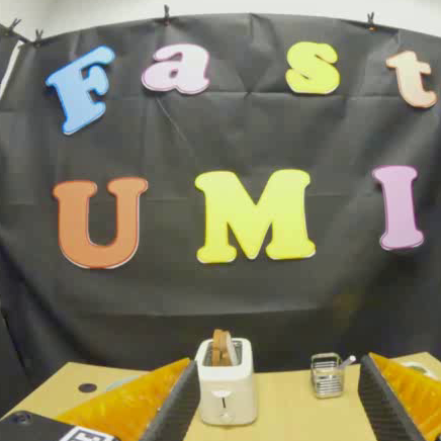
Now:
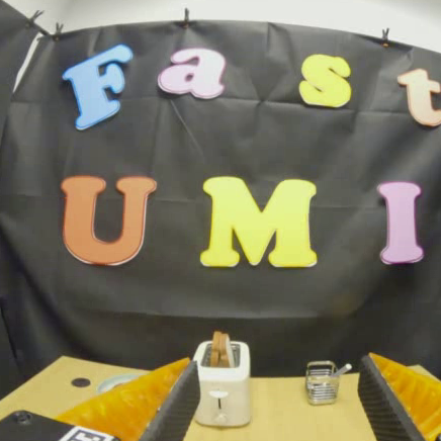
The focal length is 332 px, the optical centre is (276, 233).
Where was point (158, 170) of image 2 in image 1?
[148, 169]
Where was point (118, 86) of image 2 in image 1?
[103, 88]
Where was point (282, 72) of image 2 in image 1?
[268, 62]
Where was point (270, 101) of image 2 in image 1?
[257, 92]
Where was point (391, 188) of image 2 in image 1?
[387, 173]
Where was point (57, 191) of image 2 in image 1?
[49, 198]
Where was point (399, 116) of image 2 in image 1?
[390, 100]
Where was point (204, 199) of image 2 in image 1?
[197, 196]
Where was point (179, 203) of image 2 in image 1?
[172, 202]
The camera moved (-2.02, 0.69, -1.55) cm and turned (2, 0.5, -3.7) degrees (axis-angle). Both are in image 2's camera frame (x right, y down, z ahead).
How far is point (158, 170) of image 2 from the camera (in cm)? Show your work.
In image 1: (148, 169)
Lens distortion: too large to triangulate
Depth by eye ≈ 95.5 cm
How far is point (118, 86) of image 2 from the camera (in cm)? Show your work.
In image 1: (103, 88)
Lens distortion: too large to triangulate
Depth by eye ≈ 96.1 cm
